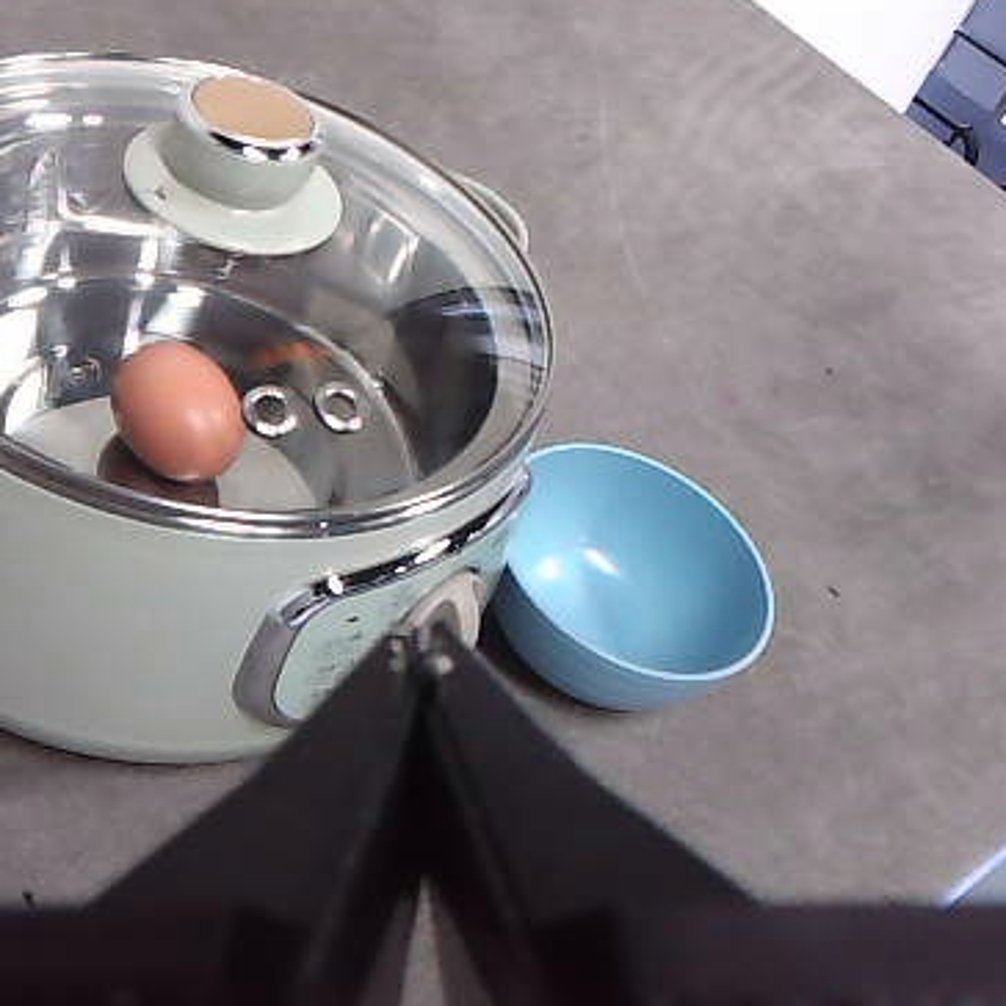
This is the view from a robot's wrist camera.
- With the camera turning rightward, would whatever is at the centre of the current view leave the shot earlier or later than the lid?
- Later
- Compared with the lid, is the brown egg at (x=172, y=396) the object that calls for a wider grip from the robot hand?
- No
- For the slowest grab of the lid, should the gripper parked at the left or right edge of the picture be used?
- Right
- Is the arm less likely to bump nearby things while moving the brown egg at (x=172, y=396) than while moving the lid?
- Yes
